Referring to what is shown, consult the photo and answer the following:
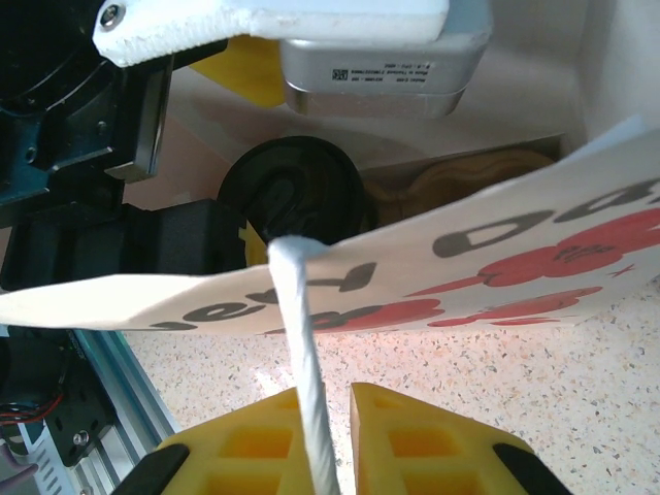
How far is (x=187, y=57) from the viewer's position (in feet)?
0.372

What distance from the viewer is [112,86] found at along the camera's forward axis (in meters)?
0.090

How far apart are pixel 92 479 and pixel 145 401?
92 millimetres

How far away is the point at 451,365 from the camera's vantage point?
0.920 feet

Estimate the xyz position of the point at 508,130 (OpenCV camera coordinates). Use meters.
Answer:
(0.108, -0.074, 0.244)

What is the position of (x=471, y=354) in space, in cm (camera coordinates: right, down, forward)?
(9.7, 7.1, 27.7)

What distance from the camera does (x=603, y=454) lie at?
0.774 feet

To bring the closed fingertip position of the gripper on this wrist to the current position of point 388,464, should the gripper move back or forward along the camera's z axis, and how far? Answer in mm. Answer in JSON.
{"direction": "back", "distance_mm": 35}

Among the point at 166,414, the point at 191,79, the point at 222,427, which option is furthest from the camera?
the point at 166,414

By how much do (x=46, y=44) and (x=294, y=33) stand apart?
0.052 m

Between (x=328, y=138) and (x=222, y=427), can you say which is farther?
(x=328, y=138)

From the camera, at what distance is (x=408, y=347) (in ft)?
0.968

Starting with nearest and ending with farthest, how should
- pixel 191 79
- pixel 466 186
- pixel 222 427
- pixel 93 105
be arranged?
pixel 222 427 < pixel 93 105 < pixel 191 79 < pixel 466 186

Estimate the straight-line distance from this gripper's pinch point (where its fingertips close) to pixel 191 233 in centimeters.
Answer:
5.3

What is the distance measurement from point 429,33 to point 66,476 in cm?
49.9

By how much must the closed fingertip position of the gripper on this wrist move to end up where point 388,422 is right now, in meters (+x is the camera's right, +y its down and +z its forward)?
(0.008, -0.005, -0.023)

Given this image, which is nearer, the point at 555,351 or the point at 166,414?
the point at 555,351

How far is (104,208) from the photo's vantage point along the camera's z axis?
0.319 ft

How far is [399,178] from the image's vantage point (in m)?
0.290

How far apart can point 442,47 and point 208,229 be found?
66 mm

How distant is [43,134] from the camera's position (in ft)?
0.303

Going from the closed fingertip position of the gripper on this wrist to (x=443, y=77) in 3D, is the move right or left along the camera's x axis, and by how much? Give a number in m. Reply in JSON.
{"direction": "right", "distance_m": 0.024}

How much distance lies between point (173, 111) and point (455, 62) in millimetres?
178

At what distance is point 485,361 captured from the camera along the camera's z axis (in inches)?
10.73

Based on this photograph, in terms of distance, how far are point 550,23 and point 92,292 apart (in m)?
0.199

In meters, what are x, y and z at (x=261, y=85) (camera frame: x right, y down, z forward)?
(-0.032, -0.077, 0.185)

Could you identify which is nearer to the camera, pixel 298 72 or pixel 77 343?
pixel 298 72
